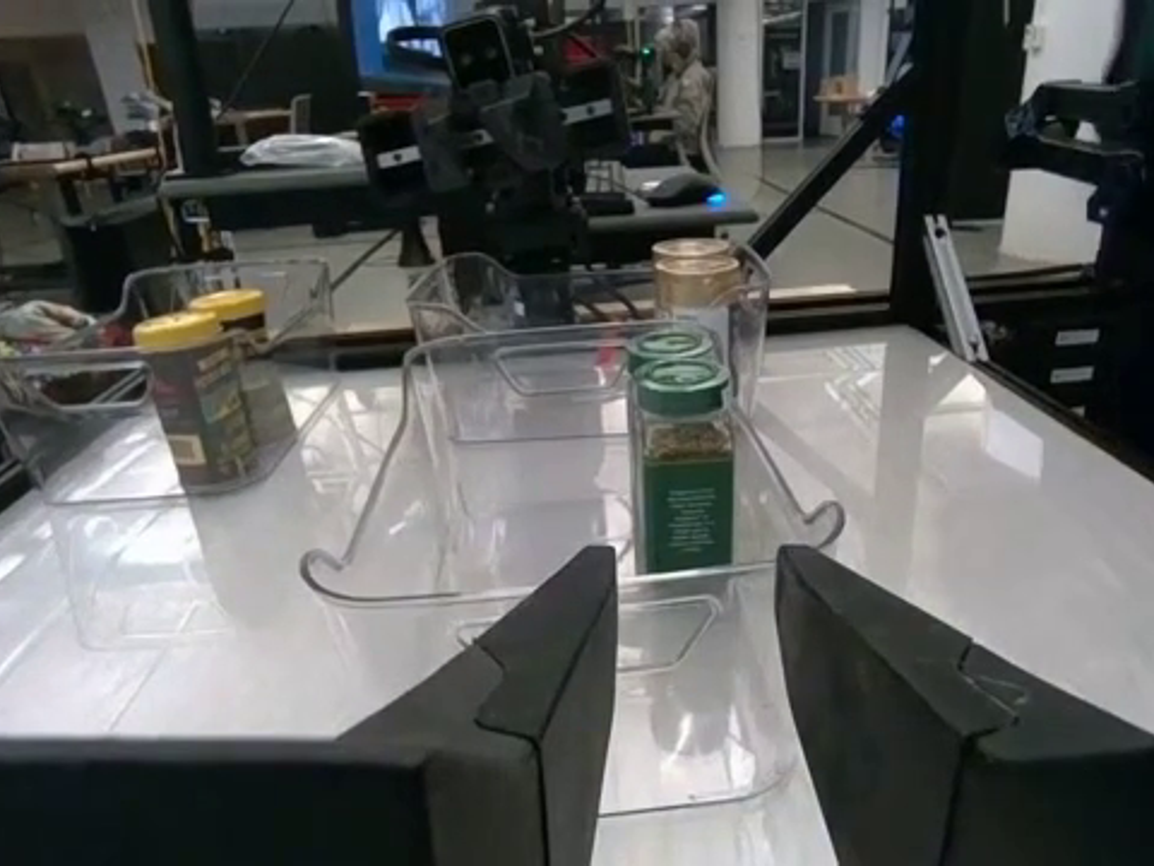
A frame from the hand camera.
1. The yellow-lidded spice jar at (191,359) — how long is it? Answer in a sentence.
That's around 11.5 centimetres.
